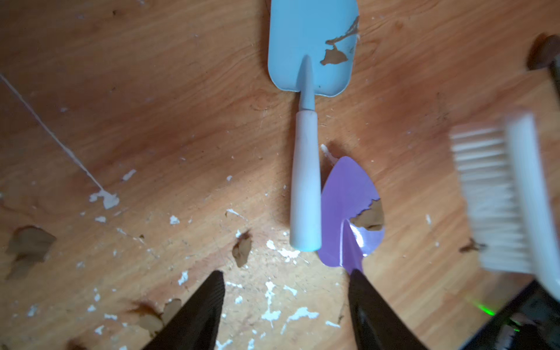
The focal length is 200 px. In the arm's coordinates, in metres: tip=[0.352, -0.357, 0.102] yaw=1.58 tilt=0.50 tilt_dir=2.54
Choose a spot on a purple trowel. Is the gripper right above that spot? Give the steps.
Purple trowel: at (348, 194)
Spot straight below the gripper: (256, 227)
Gap right in the image ≈ 0.080 m
Gap up in the image ≈ 0.024 m
Image right, in the arm's axes = (cos(yaw), sin(yaw)) = (cos(1.58), sin(1.58)) = (-0.009, 1.000)
Image up, in the arm's axes = (-sin(yaw), cos(yaw)) = (-1.000, -0.009)
Move = gap right × image right + gap up × image up = 0.080 × (-0.009, 1.000) + 0.024 × (-1.000, -0.009) = (-0.025, 0.080) m
Target = tip + move = (0.352, -0.357) + (-0.025, 0.080) = (0.327, -0.277) m
Length of the move = √((-0.025)² + 0.080²) = 0.084 m
Lined up (within 0.02 m)? 0.084 ≥ 0.02, so no
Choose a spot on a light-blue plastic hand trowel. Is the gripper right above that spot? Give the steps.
Light-blue plastic hand trowel: at (313, 27)
Spot straight below the gripper: (256, 227)
Gap right in the image ≈ 0.043 m
Gap up in the image ≈ 0.151 m
Image right, in the arm's axes = (cos(yaw), sin(yaw)) = (cos(1.58), sin(1.58)) = (-0.009, 1.000)
Image up, in the arm's axes = (-sin(yaw), cos(yaw)) = (-1.000, -0.009)
Move = gap right × image right + gap up × image up = 0.043 × (-0.009, 1.000) + 0.151 × (-1.000, -0.009) = (-0.151, 0.042) m
Target = tip + move = (0.352, -0.357) + (-0.151, 0.042) = (0.201, -0.315) m
Length of the move = √((-0.151)² + 0.042²) = 0.157 m
Lined up (within 0.02 m)? 0.157 ≥ 0.02, so no
